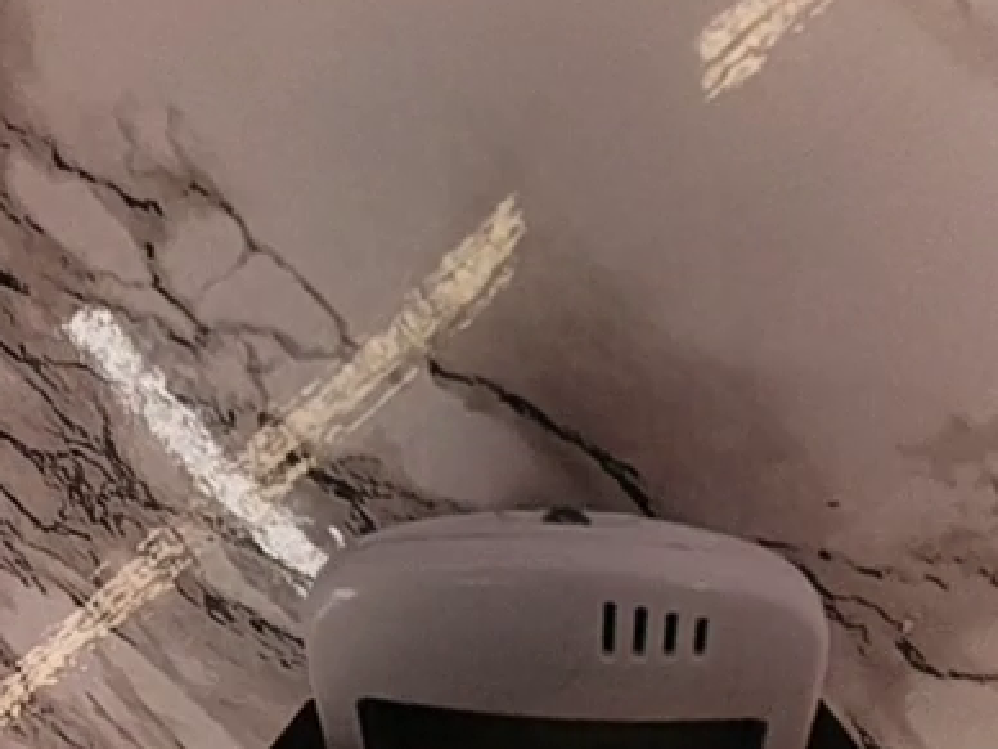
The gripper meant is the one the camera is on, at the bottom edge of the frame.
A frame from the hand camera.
[request] What's the range from the camera to the remote control @ (556, 667) in cm? Tell me briefly.
[reply] Roughly 6.9 centimetres from the viewpoint.
